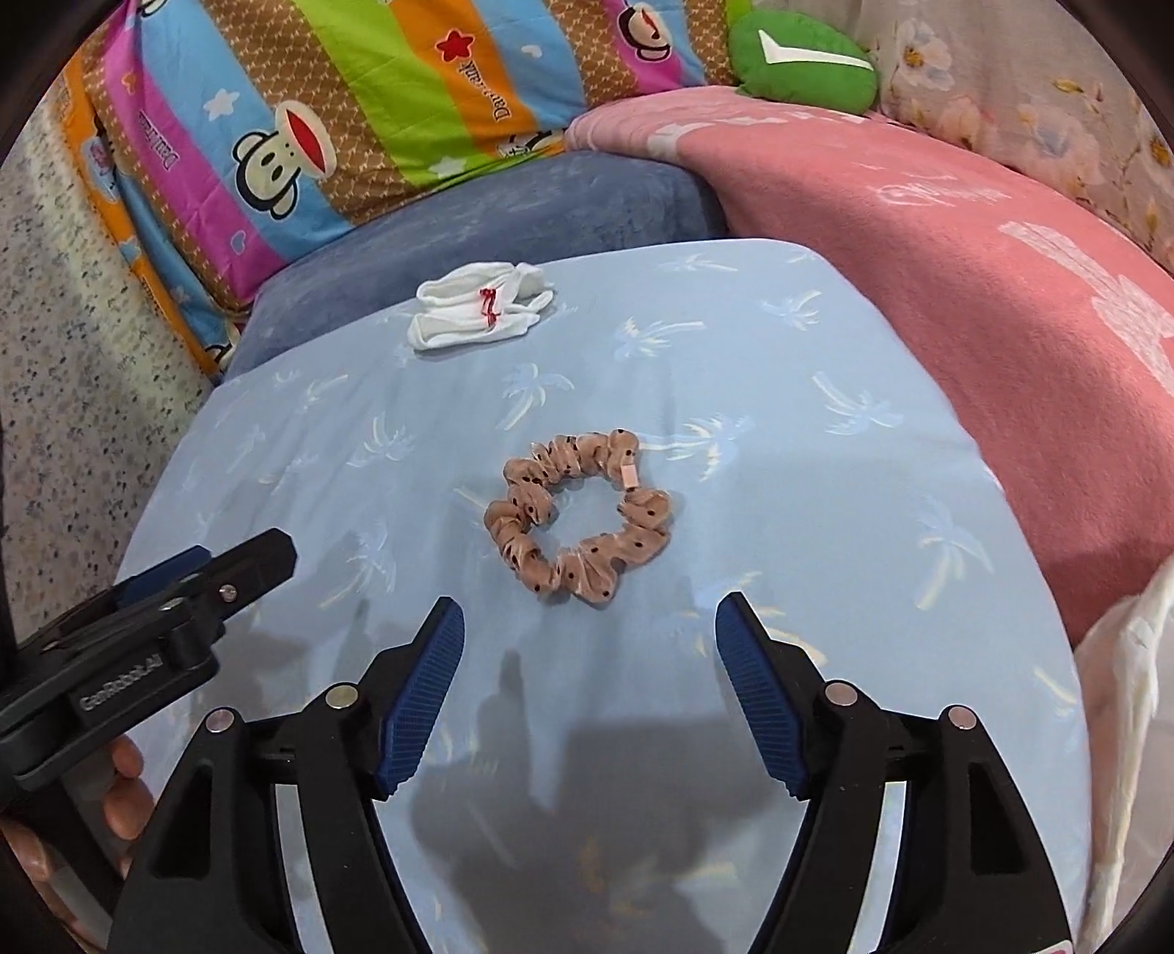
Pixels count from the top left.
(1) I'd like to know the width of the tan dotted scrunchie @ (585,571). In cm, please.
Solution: 5.8
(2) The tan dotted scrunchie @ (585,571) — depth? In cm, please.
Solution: 15.5
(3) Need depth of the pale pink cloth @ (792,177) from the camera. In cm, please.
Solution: 34.8
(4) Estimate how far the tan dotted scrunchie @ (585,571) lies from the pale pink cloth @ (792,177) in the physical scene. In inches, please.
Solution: 17.8
